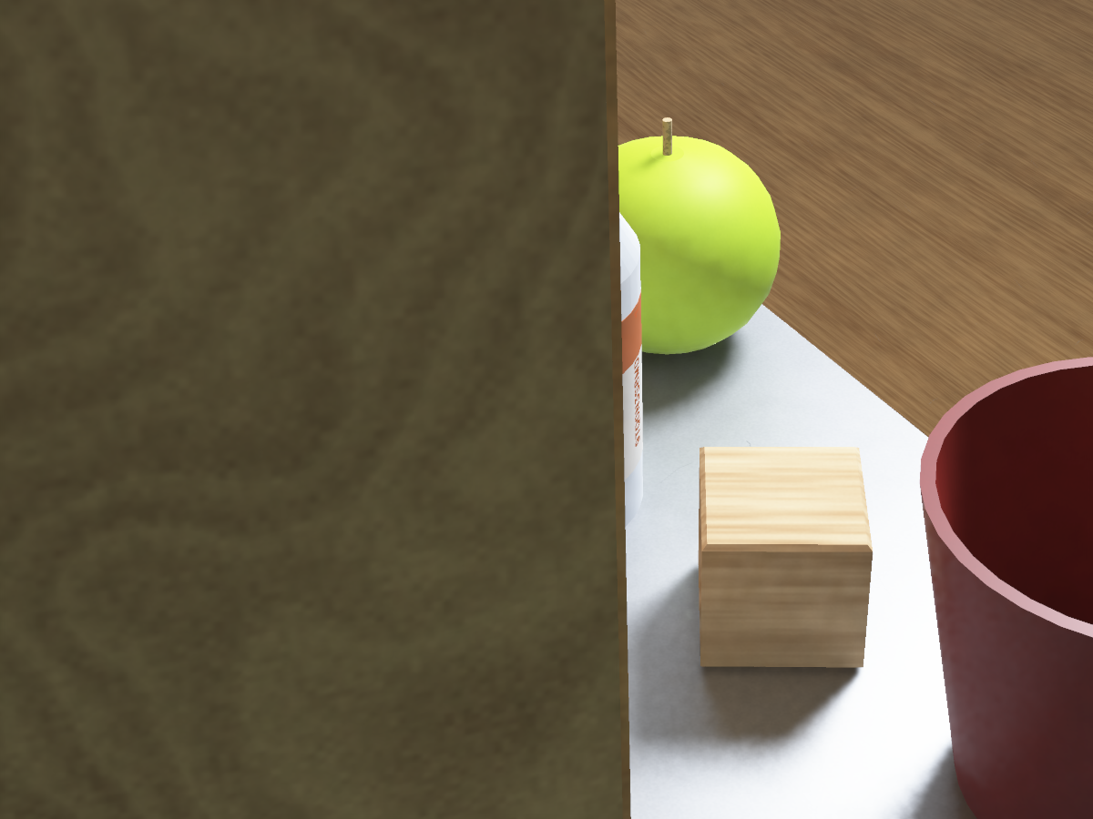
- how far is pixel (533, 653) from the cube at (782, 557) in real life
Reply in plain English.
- Pixel (533, 653) lies at a distance from the cube at (782, 557) of about 13.8cm.
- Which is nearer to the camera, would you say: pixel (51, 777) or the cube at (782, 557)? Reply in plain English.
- Between pixel (51, 777) and the cube at (782, 557), the one more in the foreground is pixel (51, 777).
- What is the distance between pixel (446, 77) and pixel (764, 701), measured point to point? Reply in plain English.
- Straight-line distance, pixel (446, 77) to pixel (764, 701): 23.3cm.
